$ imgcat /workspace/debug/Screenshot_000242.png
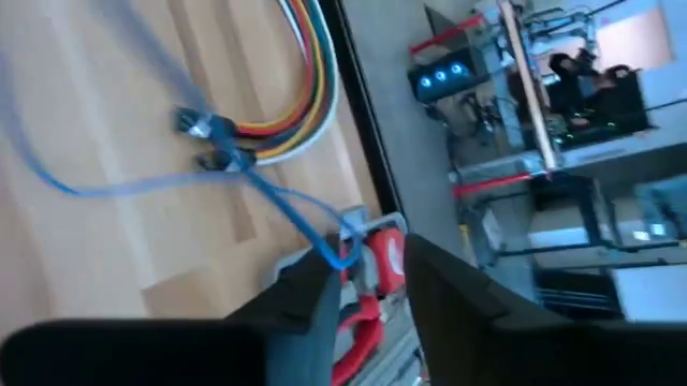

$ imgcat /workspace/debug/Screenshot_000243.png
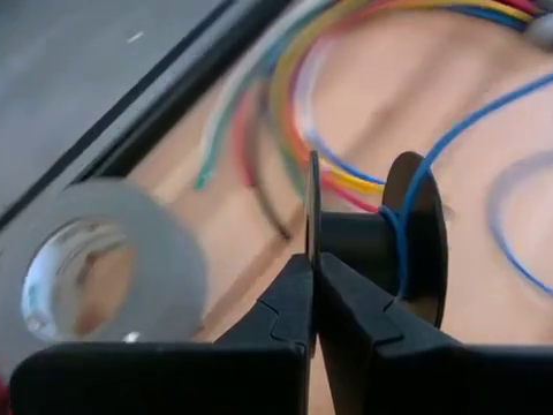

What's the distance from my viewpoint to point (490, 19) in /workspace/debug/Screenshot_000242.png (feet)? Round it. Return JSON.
{"value_ft": 9}
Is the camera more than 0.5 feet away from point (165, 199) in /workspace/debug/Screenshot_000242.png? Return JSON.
{"value": true}
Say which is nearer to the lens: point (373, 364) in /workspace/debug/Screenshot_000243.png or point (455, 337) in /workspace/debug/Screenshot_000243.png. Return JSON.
{"value": "point (373, 364) in /workspace/debug/Screenshot_000243.png"}
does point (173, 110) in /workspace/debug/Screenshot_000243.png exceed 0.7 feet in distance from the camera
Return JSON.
{"value": true}
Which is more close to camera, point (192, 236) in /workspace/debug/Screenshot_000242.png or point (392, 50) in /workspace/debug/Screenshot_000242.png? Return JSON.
{"value": "point (192, 236) in /workspace/debug/Screenshot_000242.png"}
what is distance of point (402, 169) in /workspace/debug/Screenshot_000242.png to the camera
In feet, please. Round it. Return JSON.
{"value_ft": 8}
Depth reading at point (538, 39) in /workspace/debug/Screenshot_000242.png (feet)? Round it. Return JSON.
{"value_ft": 10}
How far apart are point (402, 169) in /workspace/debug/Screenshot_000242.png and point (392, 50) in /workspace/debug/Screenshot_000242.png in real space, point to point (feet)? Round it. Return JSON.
{"value_ft": 3}
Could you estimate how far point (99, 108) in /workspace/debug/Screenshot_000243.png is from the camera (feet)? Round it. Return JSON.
{"value_ft": 5}
